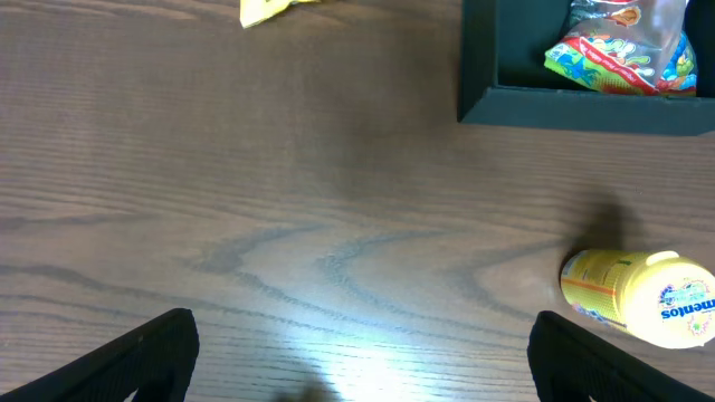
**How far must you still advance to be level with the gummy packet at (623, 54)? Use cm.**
The gummy packet at (623, 54) lies ahead of the gripper tips, along the gripper axis, by 21.9 cm.

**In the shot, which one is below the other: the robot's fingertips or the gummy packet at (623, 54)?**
The robot's fingertips appear below the gummy packet at (623, 54) in the shot.

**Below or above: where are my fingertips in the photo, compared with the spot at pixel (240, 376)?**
The fingertips appear above the spot at pixel (240, 376) in the photo.

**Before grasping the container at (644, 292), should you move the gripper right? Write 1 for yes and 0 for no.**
1

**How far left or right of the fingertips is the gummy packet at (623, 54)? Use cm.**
Lining my fingers up with the gummy packet at (623, 54) takes a sideways move of 19.7 cm right.

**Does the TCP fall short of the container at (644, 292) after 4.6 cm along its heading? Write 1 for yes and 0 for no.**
1

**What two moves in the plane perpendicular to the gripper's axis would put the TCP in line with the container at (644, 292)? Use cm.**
To line the gripper up with the container at (644, 292) in its own frame, it should move 16.9 cm right and 7.0 cm down.

